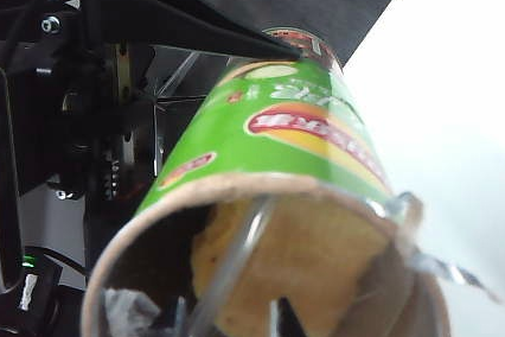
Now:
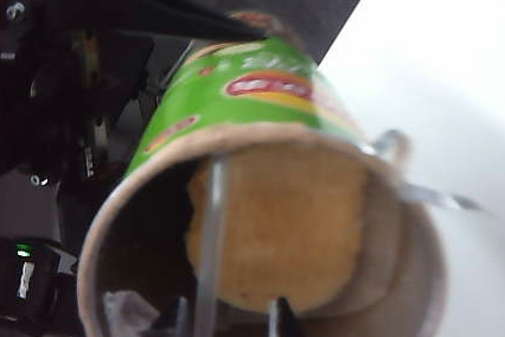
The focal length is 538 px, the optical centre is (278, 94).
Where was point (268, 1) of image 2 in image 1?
[271, 14]
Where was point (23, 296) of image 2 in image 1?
[24, 308]
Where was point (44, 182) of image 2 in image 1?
[69, 196]
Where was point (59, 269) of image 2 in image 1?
[61, 282]
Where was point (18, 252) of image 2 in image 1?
[23, 260]
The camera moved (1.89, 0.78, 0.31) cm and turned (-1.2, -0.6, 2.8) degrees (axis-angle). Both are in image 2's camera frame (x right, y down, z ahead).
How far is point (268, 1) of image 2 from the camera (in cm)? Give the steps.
In image 1: (271, 14)
Lens distortion: small
Corrected for the turn = (271, 14) rotated by (1.2, 0.6, -2.8) degrees = (272, 3)
Shift in x = 272 - 268 = 4 px, too small to triangulate
Depth ~ 233.8 cm
